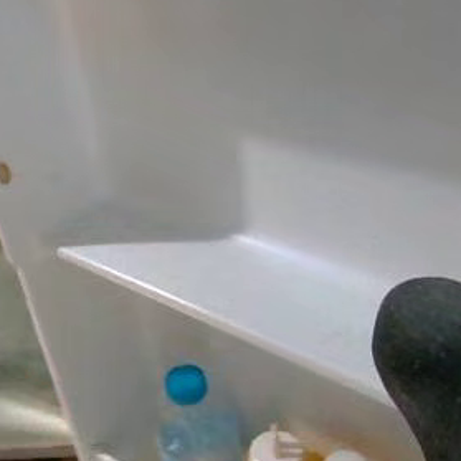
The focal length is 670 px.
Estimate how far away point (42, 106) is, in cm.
43.0
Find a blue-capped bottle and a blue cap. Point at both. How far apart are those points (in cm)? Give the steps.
Blue-capped bottle: pixel (202, 453), depth ≈ 51.5 cm
Blue cap: pixel (187, 384), depth ≈ 49.0 cm
Gap across the image ≈ 5.9 cm
Depth gap = 51.5 - 49.0 = 2.5 cm
Total distance = √(gap across the image² + depth gap²) = √(5.9² + 2.5²) = 6.4 cm
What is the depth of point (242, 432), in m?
0.518
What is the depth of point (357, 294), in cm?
36.3
